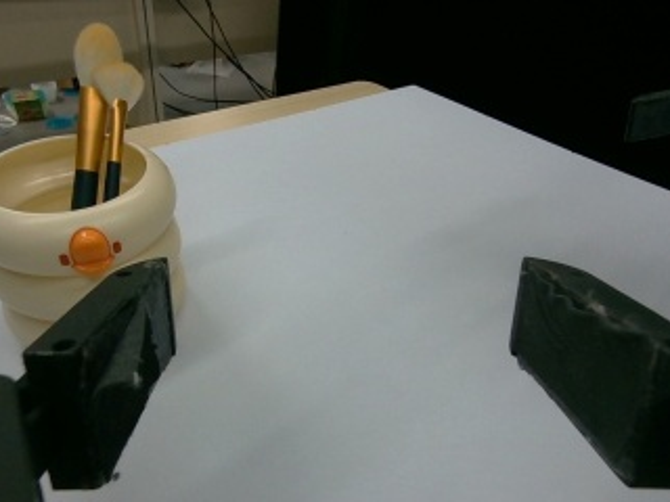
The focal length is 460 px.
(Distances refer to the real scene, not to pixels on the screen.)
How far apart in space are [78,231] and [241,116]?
42.4 centimetres

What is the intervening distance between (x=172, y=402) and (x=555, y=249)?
12.88 inches

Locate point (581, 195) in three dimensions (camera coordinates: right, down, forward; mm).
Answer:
(250, -57, 477)

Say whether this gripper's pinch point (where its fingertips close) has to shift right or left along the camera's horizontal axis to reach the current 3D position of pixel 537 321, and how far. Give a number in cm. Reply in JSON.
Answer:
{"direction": "right", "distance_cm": 3.7}

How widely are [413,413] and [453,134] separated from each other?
1.310 ft

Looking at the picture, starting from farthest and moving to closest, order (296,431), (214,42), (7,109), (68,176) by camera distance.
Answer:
(7,109)
(214,42)
(68,176)
(296,431)

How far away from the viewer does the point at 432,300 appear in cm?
32.7

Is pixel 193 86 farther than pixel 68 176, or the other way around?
pixel 193 86

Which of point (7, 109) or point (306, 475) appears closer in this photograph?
point (306, 475)

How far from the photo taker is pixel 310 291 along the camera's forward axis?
0.316 metres

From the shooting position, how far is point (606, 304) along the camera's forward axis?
0.078 m

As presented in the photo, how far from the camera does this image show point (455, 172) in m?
0.484

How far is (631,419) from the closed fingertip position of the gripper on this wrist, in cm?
6.3

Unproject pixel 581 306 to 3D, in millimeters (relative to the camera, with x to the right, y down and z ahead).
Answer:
(42, 10, 80)

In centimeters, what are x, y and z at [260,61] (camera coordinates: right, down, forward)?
(-32.1, -81.5, 193.7)

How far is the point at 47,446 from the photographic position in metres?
0.064

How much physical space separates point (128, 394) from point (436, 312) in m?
0.267

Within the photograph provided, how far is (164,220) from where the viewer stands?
9.08 inches

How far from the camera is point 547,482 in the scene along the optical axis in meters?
0.233

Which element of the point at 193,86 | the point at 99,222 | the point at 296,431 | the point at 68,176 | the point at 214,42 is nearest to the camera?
the point at 99,222

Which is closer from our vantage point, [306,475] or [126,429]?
[126,429]

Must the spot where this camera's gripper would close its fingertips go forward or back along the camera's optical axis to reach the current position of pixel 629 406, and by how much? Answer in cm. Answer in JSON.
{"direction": "back", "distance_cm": 4.3}

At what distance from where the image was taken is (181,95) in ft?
7.119

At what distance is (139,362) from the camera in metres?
0.075

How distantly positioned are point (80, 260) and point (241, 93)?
2.100 meters

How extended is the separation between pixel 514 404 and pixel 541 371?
19.9cm

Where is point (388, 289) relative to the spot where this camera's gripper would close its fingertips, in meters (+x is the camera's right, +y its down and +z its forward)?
(0.035, 0.020, 0.216)
